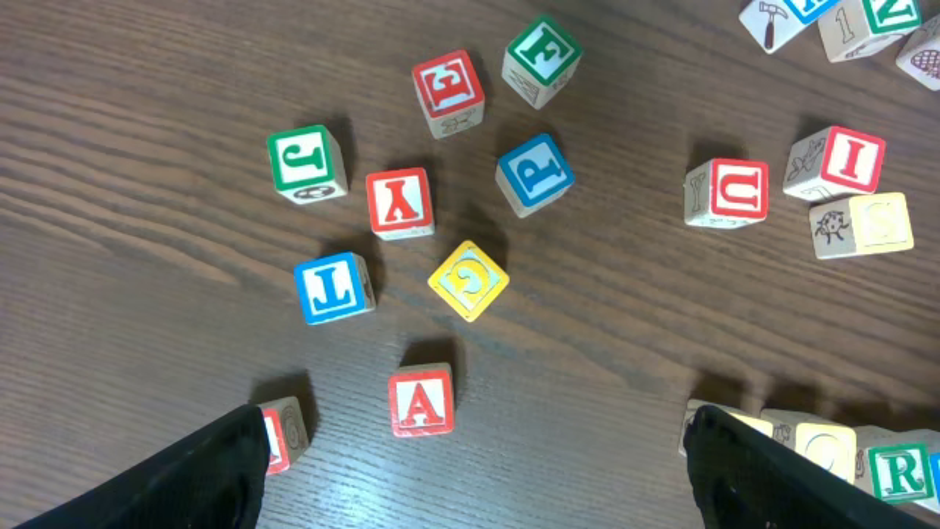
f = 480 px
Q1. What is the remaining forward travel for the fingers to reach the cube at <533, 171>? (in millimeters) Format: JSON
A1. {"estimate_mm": 165}

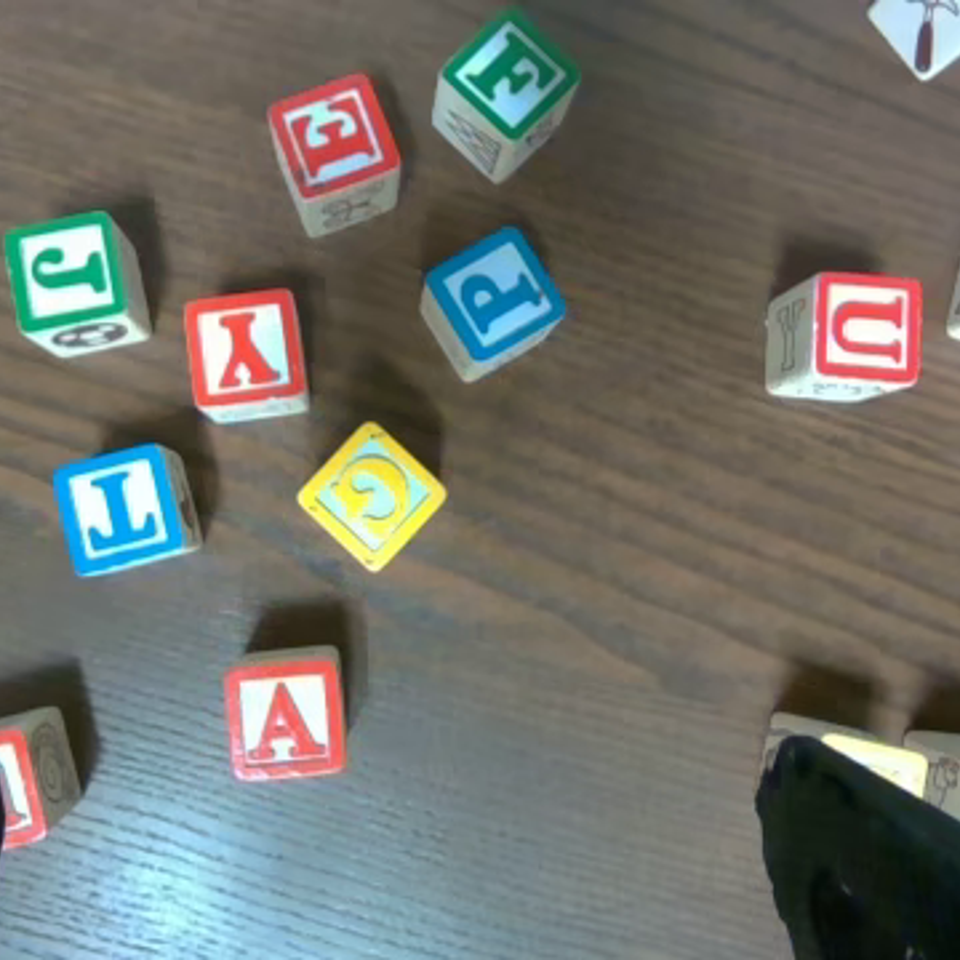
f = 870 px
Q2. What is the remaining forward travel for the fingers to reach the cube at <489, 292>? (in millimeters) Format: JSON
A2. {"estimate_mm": 166}

